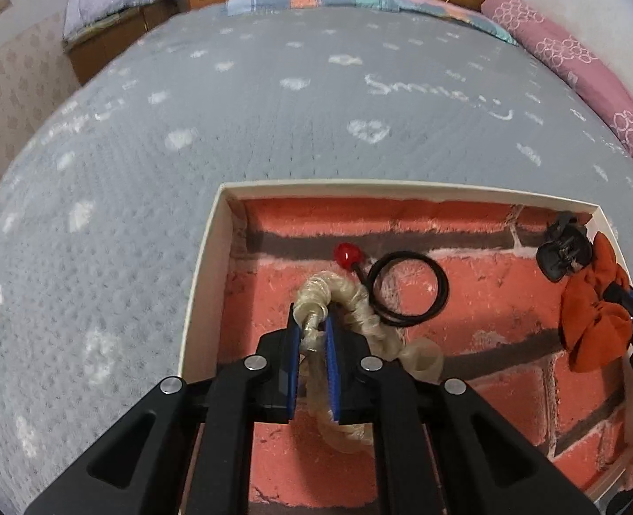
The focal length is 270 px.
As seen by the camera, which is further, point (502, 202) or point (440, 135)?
point (440, 135)

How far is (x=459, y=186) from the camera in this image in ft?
0.494

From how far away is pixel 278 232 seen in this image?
17.1 centimetres

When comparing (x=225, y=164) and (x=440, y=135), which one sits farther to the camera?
(x=440, y=135)

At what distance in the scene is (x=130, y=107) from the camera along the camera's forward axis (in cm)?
28.8

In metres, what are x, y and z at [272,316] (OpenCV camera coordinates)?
(-0.024, 0.032, 0.145)

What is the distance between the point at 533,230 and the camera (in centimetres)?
17.2

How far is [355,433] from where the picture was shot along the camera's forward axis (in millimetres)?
102

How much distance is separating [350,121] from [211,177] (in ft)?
0.472

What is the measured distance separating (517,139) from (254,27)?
0.665m

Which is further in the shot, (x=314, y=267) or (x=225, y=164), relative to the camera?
(x=225, y=164)

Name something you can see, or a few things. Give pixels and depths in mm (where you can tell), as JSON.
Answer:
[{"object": "red bead", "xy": [346, 254], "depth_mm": 151}, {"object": "shallow white box", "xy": [205, 272], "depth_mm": 128}, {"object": "black hair tie", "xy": [437, 272]}, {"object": "cream scrunchie", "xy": [356, 299], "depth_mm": 126}]

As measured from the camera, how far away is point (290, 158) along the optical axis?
21.4cm

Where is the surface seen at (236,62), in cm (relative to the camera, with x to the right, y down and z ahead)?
(-13.2, -32.1, 35.2)

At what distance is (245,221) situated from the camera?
0.169 metres

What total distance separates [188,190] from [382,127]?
18.6 centimetres

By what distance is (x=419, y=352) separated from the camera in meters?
0.127

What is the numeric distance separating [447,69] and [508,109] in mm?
138
